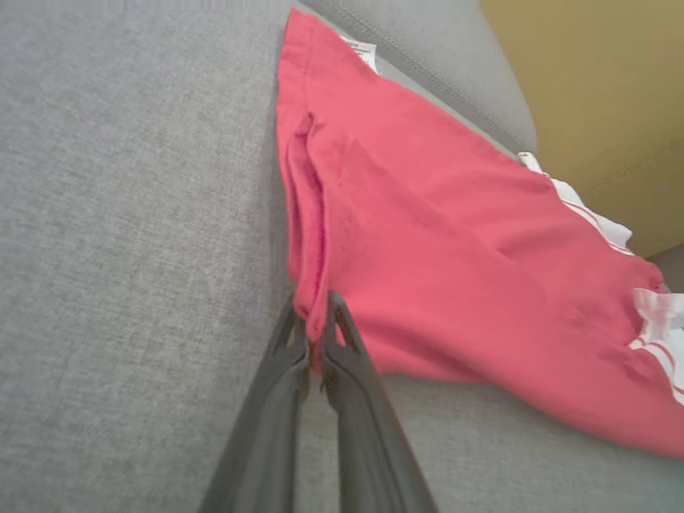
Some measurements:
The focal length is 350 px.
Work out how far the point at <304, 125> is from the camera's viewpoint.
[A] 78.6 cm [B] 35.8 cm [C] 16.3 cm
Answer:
C
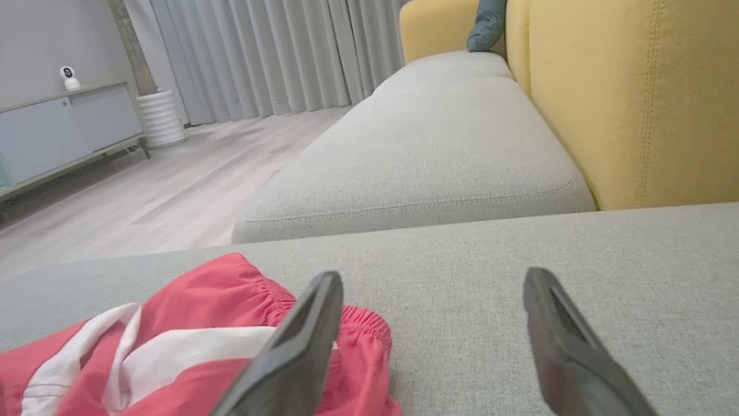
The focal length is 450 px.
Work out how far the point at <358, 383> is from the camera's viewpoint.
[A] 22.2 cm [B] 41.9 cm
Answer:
A
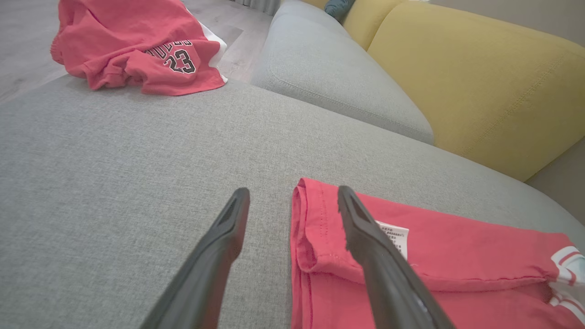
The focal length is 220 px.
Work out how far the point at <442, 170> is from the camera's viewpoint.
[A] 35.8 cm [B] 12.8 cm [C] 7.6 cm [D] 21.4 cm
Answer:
A
